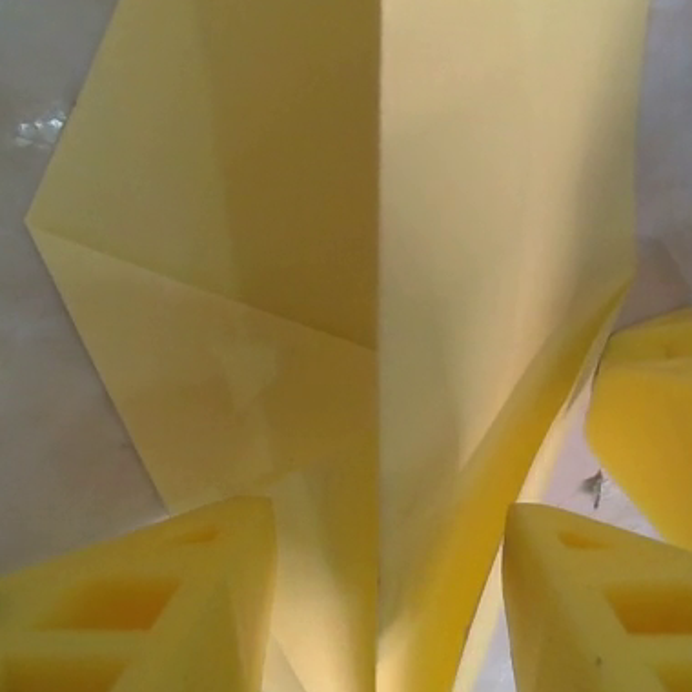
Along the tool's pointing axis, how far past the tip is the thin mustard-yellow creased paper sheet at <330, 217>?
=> ~2.5cm.
